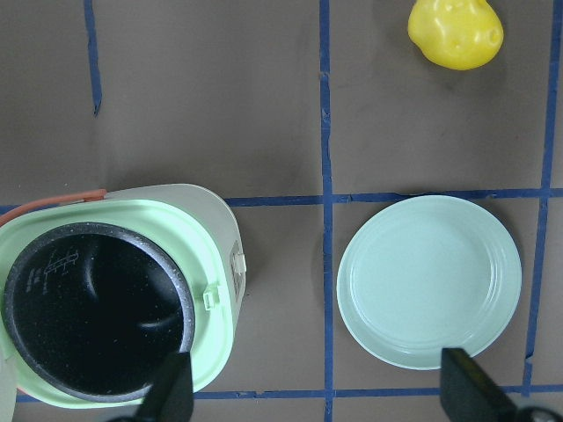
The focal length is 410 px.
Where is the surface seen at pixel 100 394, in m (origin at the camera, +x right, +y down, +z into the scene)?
(-0.141, 0.141, 0.306)

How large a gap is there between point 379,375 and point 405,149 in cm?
27.3

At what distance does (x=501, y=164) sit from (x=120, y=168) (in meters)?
0.419

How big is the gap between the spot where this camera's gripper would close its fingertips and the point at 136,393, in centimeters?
20.6

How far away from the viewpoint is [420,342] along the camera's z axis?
1.552 ft

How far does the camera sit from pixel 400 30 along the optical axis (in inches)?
16.50

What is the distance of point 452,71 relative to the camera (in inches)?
16.76

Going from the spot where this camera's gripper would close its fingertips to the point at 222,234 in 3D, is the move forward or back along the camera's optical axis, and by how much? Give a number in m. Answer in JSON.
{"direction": "forward", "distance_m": 0.185}

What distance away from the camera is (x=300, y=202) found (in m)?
0.455

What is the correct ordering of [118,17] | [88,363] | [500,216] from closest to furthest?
[88,363] < [118,17] < [500,216]

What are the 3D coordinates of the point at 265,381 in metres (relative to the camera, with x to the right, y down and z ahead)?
(-0.026, 0.212, 0.496)

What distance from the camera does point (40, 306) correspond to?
12.64 inches

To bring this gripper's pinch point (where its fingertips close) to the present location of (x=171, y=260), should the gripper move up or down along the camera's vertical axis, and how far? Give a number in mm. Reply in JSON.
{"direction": "up", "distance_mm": 24}

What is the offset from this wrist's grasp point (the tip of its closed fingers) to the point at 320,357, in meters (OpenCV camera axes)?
(0.030, 0.119, 0.329)

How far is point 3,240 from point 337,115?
1.051 ft

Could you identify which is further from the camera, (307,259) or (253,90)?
(307,259)

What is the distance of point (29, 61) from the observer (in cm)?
43.1

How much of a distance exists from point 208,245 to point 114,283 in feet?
0.570

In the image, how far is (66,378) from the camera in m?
0.309

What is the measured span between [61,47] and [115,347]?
1.030 ft

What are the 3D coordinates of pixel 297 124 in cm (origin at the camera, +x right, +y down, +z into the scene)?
(1.2, -9.1, 43.9)

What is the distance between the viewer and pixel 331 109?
0.435 metres

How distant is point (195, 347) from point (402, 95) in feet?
1.053

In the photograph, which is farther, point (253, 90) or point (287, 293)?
point (287, 293)

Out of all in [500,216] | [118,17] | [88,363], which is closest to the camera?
[88,363]

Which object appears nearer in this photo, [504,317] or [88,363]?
[88,363]

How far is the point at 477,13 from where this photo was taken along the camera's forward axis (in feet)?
1.234
